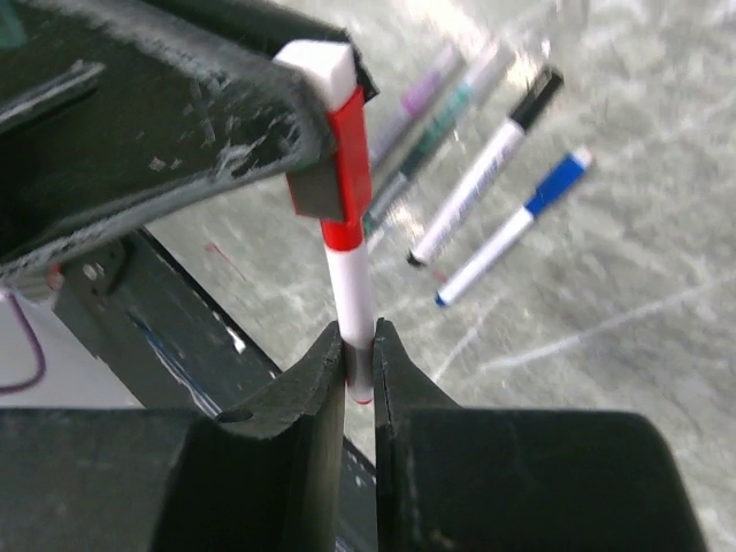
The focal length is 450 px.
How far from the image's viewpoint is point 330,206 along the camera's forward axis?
81 millimetres

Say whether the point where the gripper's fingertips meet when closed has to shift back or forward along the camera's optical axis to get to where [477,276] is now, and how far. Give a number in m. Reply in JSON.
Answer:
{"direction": "forward", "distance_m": 0.100}

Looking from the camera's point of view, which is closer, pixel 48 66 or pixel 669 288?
pixel 48 66

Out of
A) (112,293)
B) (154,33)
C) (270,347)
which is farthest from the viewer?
(112,293)

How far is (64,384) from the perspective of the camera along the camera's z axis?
0.41 metres

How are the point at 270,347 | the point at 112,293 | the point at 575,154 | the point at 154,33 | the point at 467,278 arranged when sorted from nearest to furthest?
the point at 154,33 → the point at 575,154 → the point at 467,278 → the point at 270,347 → the point at 112,293

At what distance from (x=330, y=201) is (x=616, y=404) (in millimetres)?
223

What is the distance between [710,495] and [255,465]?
0.902 ft

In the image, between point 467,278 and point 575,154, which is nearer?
point 575,154

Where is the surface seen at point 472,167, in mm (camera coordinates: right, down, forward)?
(52, -58, 245)

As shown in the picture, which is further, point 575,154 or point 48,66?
point 575,154

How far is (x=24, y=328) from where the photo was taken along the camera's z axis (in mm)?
418

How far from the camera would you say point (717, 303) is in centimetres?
21.3

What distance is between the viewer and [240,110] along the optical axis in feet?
0.21

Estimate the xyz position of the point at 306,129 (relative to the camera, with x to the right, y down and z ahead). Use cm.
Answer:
(-1.0, -2.1, 6.5)

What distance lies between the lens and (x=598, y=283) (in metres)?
0.23

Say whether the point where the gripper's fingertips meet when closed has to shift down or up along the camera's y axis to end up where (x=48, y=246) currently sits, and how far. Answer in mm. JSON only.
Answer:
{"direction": "up", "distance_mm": 23}

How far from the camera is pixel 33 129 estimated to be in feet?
0.24

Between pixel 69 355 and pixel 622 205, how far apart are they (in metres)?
0.45

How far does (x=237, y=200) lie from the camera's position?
30.9 centimetres

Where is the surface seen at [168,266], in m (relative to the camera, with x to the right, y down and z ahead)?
(-0.158, -0.006, 0.342)

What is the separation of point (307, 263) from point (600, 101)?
18.9cm

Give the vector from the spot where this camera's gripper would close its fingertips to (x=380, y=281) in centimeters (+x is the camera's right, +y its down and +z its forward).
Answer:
(0.7, -1.4, 12.9)

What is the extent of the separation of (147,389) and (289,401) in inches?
13.54

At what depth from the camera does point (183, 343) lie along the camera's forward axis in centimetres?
34.7

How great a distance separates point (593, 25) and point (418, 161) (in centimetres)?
10.5

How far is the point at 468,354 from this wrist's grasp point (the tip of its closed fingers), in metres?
0.13
